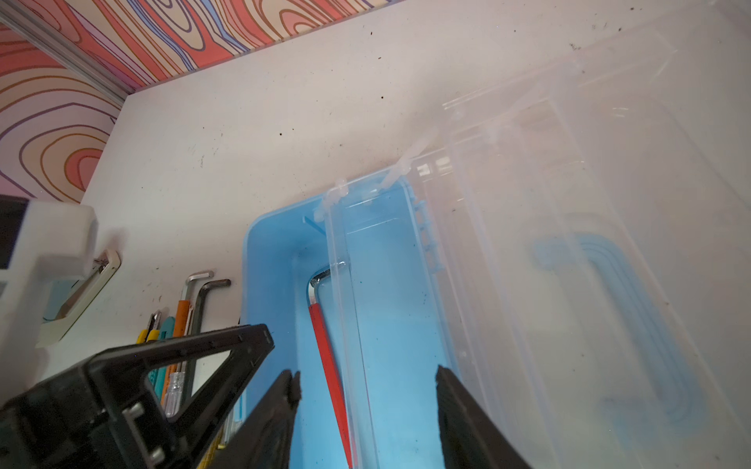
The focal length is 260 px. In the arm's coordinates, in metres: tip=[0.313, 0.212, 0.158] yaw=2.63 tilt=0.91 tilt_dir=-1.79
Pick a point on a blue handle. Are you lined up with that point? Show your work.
Blue handle: pixel (634, 313)
Going straight down, the gripper lands at: (418, 363)
Gap right in the picture: about 0.154 m
Gap up in the picture: about 0.032 m
Picture right, in the arm's axes = (cos(yaw), sin(yaw)) = (cos(2.63), sin(2.63)) = (-0.872, 0.490)
Picture up, in the arm's axes = (-sin(yaw), cos(yaw)) = (-0.490, -0.872)
Move = gap right * picture right + gap up * picture up = 0.154 * (-0.872, 0.490) + 0.032 * (-0.490, -0.872) = (-0.150, 0.048) m
New position = tip + move = (0.313, 0.212) + (-0.150, 0.048) = (0.163, 0.260) m
Length of the move = sqrt((-0.150)^2 + 0.048^2) = 0.157 m
Lined up (within 0.02 m)? 0.157 >= 0.02, so no
